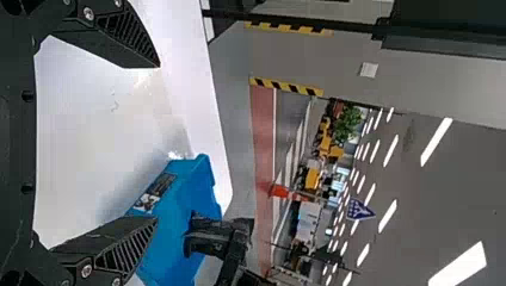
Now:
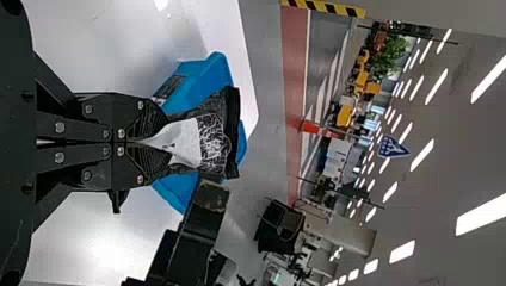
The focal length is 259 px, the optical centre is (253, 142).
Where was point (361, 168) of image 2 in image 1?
[332, 230]
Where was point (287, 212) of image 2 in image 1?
[260, 283]
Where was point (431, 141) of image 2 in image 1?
[394, 202]
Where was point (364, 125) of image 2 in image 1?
[332, 186]
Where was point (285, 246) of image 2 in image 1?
out of view
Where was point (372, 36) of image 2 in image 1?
[332, 105]
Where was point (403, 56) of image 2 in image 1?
[360, 123]
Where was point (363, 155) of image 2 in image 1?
[334, 215]
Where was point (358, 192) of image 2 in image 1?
[332, 256]
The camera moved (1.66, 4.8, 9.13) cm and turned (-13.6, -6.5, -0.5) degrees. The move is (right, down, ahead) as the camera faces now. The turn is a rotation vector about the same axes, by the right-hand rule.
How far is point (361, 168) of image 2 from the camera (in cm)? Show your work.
In image 1: (332, 230)
Lens distortion: small
Corrected for the turn = (332, 230) rotated by (13.6, 6.5, 0.5) degrees = (360, 168)
Parallax in x = 360 − 361 = -1 px, too small to triangulate
Depth ≈ 828.9 cm
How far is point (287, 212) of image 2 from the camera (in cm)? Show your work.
In image 1: (260, 283)
Lens distortion: small
Corrected for the turn = (260, 283) rotated by (13.6, 6.5, 0.5) degrees = (287, 212)
Parallax in x = 287 − 287 = 0 px, too small to triangulate
Depth ≈ 457.7 cm
